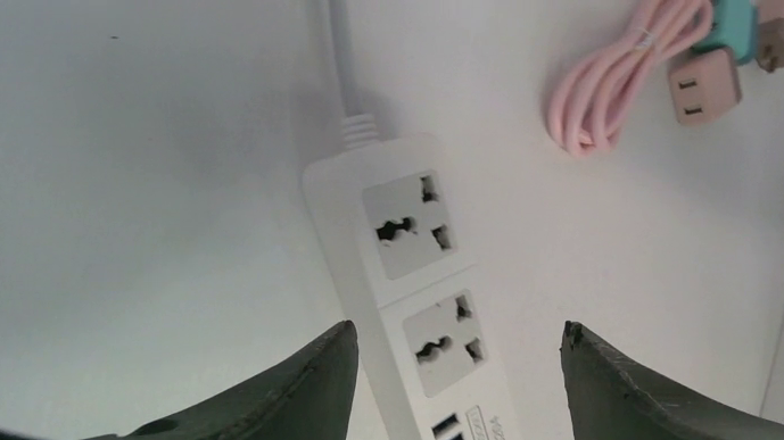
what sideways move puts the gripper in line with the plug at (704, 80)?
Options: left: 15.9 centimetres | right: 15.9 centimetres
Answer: right: 15.9 centimetres
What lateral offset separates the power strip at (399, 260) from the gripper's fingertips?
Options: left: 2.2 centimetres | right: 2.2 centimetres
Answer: left: 2.2 centimetres
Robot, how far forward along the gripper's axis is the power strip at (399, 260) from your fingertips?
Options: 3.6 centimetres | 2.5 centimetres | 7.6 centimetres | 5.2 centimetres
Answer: 3.6 centimetres
